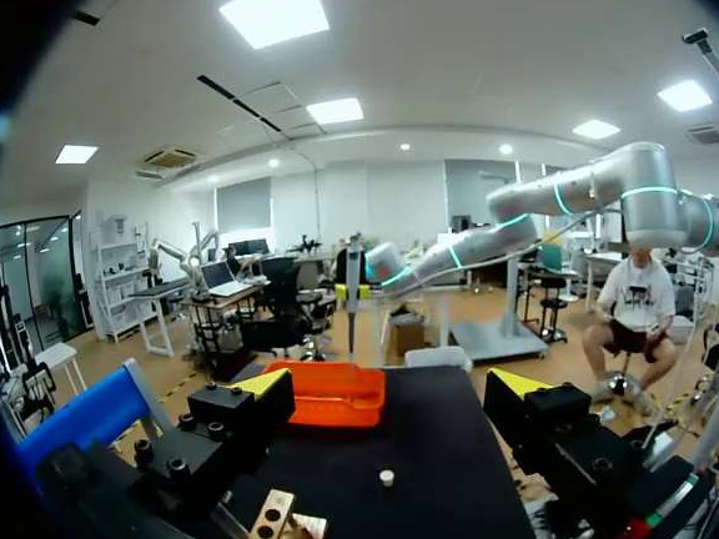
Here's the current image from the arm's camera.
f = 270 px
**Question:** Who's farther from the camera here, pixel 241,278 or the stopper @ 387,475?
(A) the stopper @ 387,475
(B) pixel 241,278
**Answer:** B

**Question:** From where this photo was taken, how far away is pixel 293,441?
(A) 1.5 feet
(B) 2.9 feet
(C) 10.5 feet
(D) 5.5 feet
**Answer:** A

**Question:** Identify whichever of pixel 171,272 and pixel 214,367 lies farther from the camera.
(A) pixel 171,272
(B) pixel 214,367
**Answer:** A

